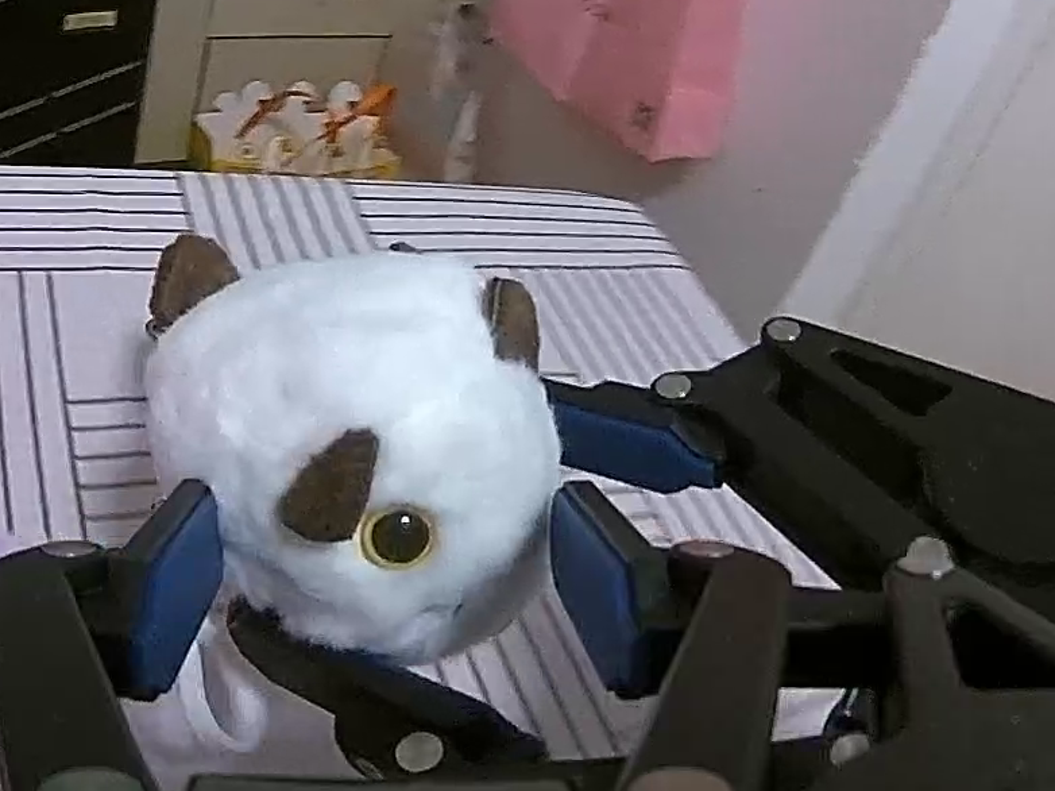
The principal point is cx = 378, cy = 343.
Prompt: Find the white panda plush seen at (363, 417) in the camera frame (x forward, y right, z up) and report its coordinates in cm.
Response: (14.5, -0.2, -2.1)

